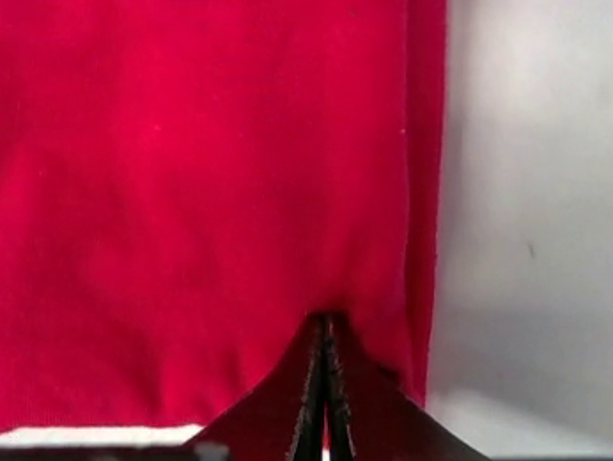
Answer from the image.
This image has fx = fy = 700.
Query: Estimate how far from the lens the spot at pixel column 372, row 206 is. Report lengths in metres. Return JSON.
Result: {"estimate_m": 0.125}
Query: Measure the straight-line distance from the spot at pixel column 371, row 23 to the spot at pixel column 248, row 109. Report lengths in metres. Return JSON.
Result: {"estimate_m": 0.028}
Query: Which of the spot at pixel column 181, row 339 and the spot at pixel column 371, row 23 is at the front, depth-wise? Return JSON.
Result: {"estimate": "spot at pixel column 371, row 23"}
